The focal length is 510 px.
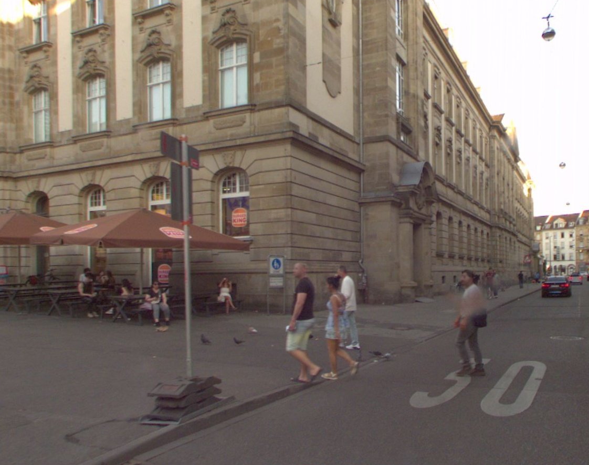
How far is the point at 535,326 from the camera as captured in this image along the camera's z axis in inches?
558

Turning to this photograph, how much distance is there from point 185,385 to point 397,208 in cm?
1983

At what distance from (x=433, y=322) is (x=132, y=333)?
366 inches

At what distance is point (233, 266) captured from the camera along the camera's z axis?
19611mm

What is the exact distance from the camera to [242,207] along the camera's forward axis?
808 inches

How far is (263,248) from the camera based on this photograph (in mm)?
19152

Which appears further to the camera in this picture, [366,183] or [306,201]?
[366,183]

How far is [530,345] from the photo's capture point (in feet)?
34.6

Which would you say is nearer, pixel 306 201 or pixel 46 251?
pixel 306 201

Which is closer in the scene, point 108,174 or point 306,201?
point 306,201

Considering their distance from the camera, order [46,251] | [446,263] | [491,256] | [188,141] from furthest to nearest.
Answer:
[491,256] > [446,263] > [46,251] > [188,141]

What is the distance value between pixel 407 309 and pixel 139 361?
13487 mm

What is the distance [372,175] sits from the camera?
24.0 m

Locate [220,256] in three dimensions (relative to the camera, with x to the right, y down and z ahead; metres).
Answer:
(-2.78, 0.96, 20.20)

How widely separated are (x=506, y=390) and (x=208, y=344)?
6.61 m

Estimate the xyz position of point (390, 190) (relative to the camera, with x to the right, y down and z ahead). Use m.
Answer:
(4.55, -1.90, 23.55)

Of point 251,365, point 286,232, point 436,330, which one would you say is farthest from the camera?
point 286,232

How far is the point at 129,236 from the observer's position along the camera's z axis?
14803 mm

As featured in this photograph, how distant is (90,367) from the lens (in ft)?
27.8

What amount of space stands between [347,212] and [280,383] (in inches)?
645

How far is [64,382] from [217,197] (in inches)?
544

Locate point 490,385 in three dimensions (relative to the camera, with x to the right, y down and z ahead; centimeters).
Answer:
(277, 212, 677)

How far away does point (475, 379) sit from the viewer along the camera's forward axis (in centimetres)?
731
